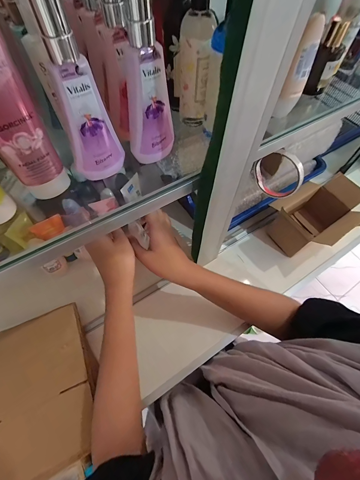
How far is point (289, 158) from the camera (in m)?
0.394
